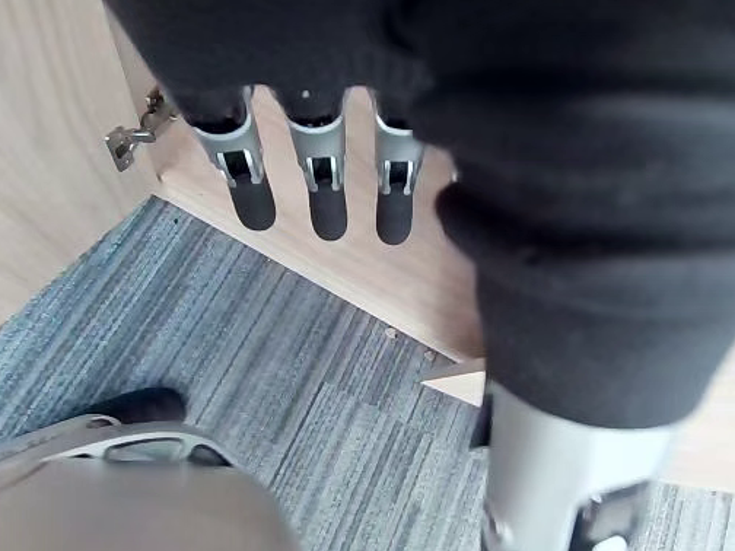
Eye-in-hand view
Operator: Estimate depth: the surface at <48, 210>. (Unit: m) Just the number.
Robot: 0.41
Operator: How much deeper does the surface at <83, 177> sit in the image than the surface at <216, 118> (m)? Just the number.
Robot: 0.31
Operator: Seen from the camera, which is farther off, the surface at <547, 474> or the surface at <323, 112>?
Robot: surface at <323, 112>
